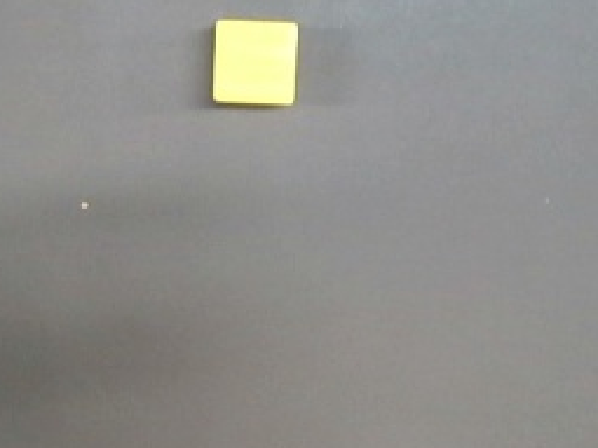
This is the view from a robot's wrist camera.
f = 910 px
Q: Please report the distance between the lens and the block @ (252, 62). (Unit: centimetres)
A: Roughly 55.1 cm.
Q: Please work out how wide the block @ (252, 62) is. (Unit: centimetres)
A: Roughly 5.4 cm.
